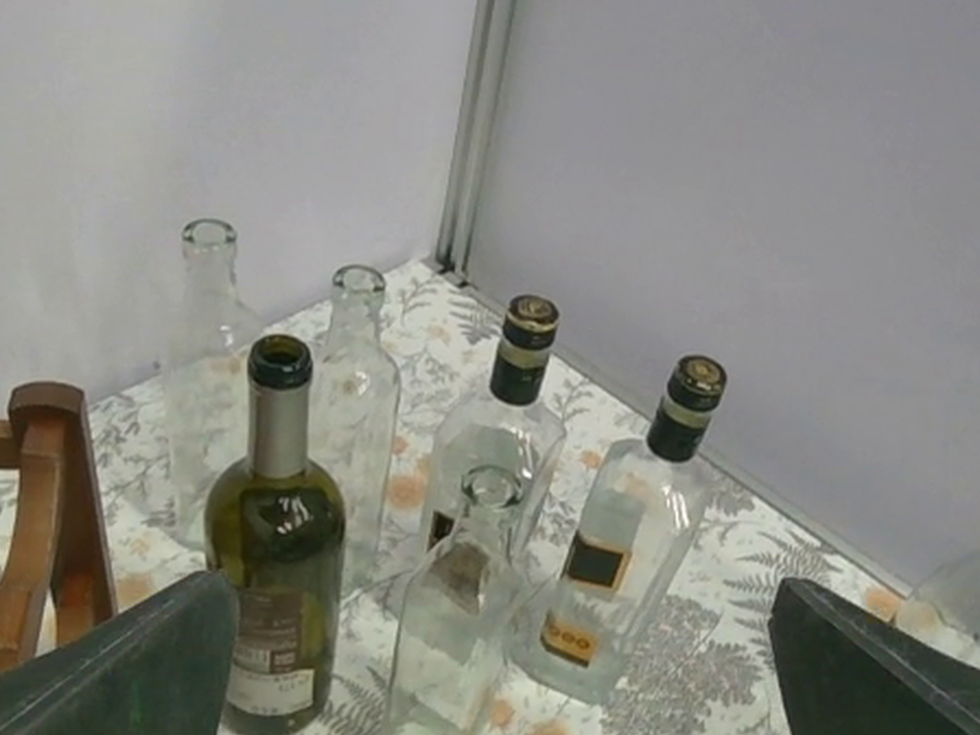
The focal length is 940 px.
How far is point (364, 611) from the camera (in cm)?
68.5
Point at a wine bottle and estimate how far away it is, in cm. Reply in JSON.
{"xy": [274, 499], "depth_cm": 46.9}
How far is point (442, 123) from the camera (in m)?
0.920
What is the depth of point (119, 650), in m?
0.106
